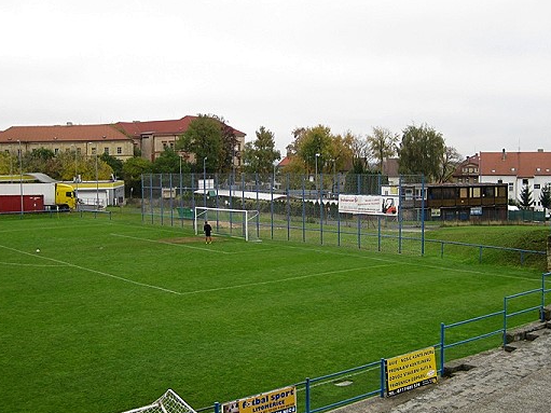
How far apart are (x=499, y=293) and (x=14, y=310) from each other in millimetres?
18795

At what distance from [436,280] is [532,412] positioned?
16.2m

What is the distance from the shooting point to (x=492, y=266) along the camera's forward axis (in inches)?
1349

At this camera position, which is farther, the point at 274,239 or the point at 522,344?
the point at 274,239

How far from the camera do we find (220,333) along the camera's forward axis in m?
21.3

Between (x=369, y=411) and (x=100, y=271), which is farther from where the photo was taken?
(x=100, y=271)

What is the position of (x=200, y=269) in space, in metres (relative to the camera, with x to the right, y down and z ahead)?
(-3.81, 3.16, 34.12)

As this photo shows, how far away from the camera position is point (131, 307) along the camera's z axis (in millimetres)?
25216

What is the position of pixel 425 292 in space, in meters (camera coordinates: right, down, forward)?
(6.13, 3.53, 27.59)

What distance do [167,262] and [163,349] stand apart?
1699 centimetres

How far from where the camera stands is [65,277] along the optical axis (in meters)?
31.8

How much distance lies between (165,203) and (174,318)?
1564 inches

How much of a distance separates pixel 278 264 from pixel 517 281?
11840mm

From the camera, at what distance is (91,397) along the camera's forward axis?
51.3 ft

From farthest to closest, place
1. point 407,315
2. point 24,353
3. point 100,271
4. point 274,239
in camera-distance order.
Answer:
point 274,239 > point 100,271 > point 407,315 > point 24,353

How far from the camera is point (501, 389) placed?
1561cm

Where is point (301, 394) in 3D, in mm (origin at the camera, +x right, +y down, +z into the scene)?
(611, 4435, 15901)

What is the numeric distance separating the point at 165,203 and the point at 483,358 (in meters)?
47.2

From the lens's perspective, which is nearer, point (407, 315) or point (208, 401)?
point (208, 401)

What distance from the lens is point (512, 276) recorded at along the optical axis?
31.3m

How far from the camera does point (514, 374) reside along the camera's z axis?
54.9 feet

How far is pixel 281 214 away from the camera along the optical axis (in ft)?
164

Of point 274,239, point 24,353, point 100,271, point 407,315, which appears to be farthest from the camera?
point 274,239
